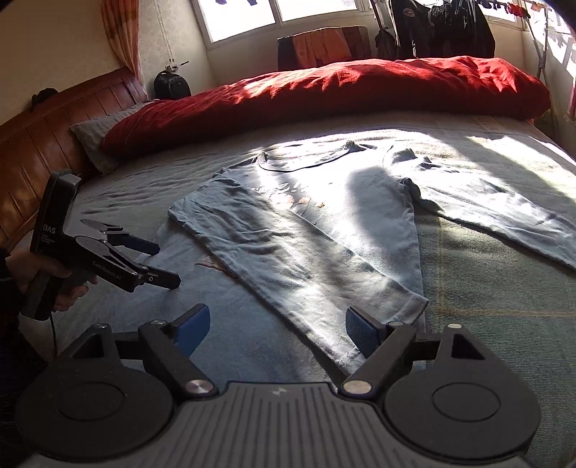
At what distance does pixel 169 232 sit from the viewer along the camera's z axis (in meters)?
0.39

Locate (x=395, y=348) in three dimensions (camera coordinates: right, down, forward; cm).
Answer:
(3.6, 3.2, 7.4)

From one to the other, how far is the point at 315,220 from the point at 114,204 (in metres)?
0.58

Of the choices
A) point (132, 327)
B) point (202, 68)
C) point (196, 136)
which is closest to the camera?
point (132, 327)

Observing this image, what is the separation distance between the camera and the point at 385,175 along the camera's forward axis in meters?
0.35

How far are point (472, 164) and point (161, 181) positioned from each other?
69.6cm

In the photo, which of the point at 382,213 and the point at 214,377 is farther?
the point at 382,213

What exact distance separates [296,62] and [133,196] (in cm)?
158.2

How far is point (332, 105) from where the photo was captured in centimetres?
68.2

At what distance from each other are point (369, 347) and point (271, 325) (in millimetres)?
120

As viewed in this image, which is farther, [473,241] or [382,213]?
[382,213]

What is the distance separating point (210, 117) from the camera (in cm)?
81.2

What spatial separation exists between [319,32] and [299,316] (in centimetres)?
191.4

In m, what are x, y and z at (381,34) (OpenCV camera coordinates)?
(0.725, -1.520, 1.355)

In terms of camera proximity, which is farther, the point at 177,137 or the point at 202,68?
the point at 202,68

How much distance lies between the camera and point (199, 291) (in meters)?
0.28

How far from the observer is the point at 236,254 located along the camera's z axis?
30.7 cm

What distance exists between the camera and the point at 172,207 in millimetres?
434

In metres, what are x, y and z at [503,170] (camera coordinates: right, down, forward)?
(0.374, -0.129, 0.317)

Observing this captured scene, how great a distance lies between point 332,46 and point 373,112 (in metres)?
1.22

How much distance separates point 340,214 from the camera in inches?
12.29

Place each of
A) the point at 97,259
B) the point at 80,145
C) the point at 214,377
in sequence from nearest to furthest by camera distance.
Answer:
the point at 214,377 < the point at 97,259 < the point at 80,145

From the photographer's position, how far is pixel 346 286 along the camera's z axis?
0.23 meters
